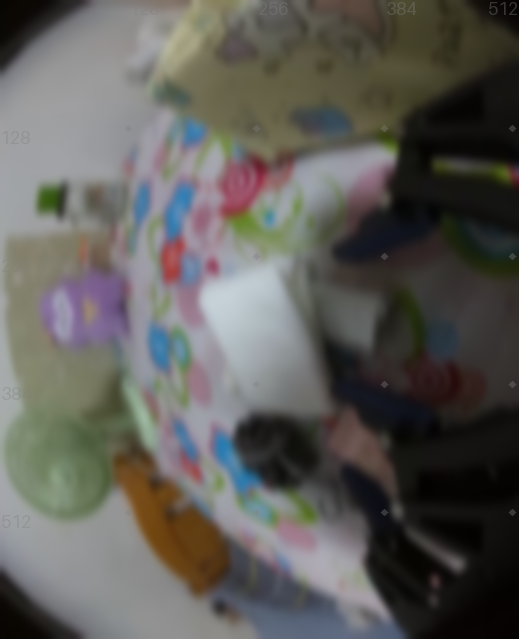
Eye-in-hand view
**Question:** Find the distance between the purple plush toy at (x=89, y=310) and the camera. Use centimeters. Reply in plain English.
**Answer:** The scene depth at the purple plush toy at (x=89, y=310) is 34.7 centimeters.

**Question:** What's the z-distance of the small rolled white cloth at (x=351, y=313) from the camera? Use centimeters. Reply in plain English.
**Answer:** Looking through the camera, the small rolled white cloth at (x=351, y=313) is about 10.8 centimeters away.

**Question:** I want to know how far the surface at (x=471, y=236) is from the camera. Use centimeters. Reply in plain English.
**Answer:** The image puts the surface at (x=471, y=236) at a depth of 7.9 centimeters.

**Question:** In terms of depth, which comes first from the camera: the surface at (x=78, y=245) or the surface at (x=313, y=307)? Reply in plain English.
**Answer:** Between the surface at (x=78, y=245) and the surface at (x=313, y=307), the one more in the foreground is the surface at (x=313, y=307).

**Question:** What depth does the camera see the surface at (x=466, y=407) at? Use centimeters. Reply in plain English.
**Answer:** The camera sees the surface at (x=466, y=407) at a depth of 8.9 centimeters.

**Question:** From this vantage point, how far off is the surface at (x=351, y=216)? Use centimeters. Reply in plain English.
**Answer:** The surface at (x=351, y=216) is at a depth of 11.8 centimeters.

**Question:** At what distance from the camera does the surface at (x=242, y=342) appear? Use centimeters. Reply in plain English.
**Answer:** The range from the camera to the surface at (x=242, y=342) is 13.0 centimeters.

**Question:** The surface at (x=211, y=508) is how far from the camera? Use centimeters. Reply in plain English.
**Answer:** The surface at (x=211, y=508) appears at a camera distance of 30.2 centimeters.

